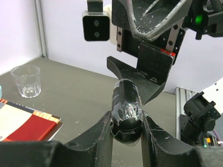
How far should the jaws open to grab the charging case at (125, 97) in centimeters? Roughly is fine. Format: JSON
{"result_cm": 2}

For this image, determine the depth of the charging case at (125, 97). Report lengths in centimeters. Roughly is fine. Format: JSON
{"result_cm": 12}

